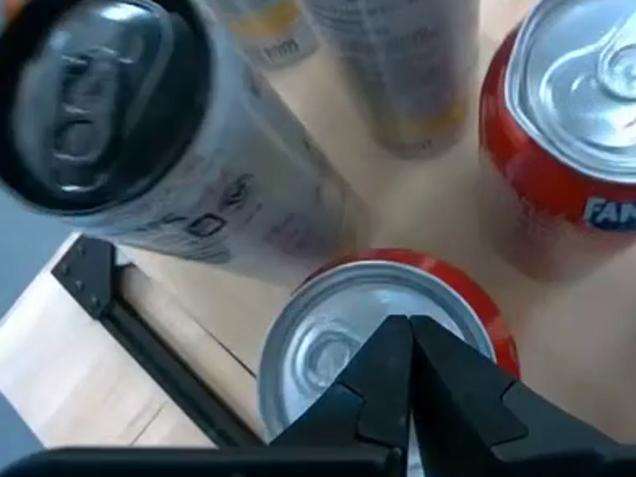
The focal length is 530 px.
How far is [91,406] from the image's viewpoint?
0.437 metres

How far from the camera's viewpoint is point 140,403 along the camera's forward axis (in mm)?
425

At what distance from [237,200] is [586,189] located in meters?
0.078

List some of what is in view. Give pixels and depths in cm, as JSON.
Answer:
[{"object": "red can", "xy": [348, 313], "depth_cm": 11.7}]

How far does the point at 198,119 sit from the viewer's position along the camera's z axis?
10.1cm

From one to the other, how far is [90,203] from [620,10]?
0.393ft

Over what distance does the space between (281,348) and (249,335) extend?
142mm

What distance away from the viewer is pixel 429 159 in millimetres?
243

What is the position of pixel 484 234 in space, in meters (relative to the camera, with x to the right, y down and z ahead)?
(0.075, -0.002, 0.230)

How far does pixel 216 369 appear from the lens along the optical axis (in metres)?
0.412

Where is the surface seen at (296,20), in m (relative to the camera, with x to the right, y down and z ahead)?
(-0.010, -0.101, 0.247)

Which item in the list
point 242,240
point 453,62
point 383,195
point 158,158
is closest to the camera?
point 158,158

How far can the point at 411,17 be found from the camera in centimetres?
13.8

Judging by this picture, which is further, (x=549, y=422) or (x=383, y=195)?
(x=383, y=195)

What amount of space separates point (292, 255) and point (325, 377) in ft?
0.210

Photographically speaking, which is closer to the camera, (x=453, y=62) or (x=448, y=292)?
(x=448, y=292)

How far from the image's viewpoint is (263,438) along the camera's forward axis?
0.391m

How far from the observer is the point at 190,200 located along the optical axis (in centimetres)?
11.0
